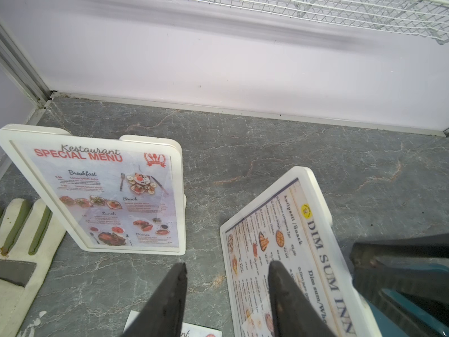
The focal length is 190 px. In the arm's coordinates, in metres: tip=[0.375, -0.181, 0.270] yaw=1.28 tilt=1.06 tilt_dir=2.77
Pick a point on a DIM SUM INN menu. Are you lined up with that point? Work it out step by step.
DIM SUM INN menu: pixel (287, 233)
Spot straight below the gripper: (201, 291)
Error right in the picture ≈ 0.071 m
Error up in the picture ≈ 0.039 m
Picture right, in the arm's axes = (cos(yaw), sin(yaw)) = (cos(1.28), sin(1.28)) = (0.287, 0.958)
Picture up, in the arm's axes = (-sin(yaw), cos(yaw)) = (-0.958, 0.287)
Move = error right × picture right + error up × picture up = 0.071 × (0.287, 0.958) + 0.039 × (-0.958, 0.287) = (-0.017, 0.079) m
Goal = tip + move = (0.375, -0.181) + (-0.017, 0.079) = (0.358, -0.102) m
Distance to move = √((-0.017)² + 0.079²) = 0.081 m
Lined up (within 0.02 m)? 0.081 ≥ 0.02, so no
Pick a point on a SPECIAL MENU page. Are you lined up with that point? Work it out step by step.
SPECIAL MENU page: pixel (103, 198)
Spot straight below the gripper: (201, 291)
Error right in the picture ≈ -0.130 m
Error up in the picture ≈ 0.085 m
Picture right, in the arm's axes = (cos(yaw), sin(yaw)) = (cos(1.28), sin(1.28)) = (0.287, 0.958)
Picture up, in the arm's axes = (-sin(yaw), cos(yaw)) = (-0.958, 0.287)
Move = error right × picture right + error up × picture up = -0.130 × (0.287, 0.958) + 0.085 × (-0.958, 0.287) = (-0.119, -0.100) m
Goal = tip + move = (0.375, -0.181) + (-0.119, -0.100) = (0.256, -0.281) m
Distance to move = √((-0.119)² + (-0.100)²) = 0.155 m
Lined up (within 0.02 m)? 0.155 ≥ 0.02, so no
